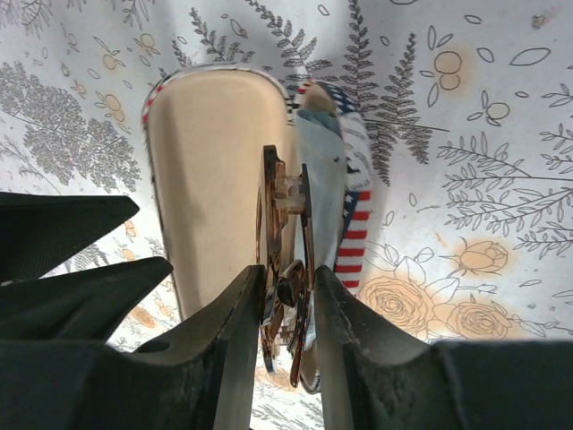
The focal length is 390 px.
Measure the straight-line distance from the surface at 374,164 to the surface at 340,108.
(A) 5 centimeters
(B) 2 centimeters
(C) 10 centimeters
(A) 5 centimeters
Which is nearer to us in this shot, the surface at 340,108 or the surface at 402,147?
(A) the surface at 402,147
(B) the surface at 340,108
(B) the surface at 340,108
From this vantage point, how far off is the surface at 269,186?
(A) 13 centimeters
(B) 7 centimeters
(A) 13 centimeters
Tell me how far into the scene the surface at 410,207 sits, measured from the camera.
(A) 9 centimeters
(B) 5 centimeters
(C) 17 centimeters
(D) 33 centimeters
(C) 17 centimeters
Estimate how far from the lens the surface at 446,236 is.
(A) 8 centimeters
(B) 17 centimeters
(B) 17 centimeters
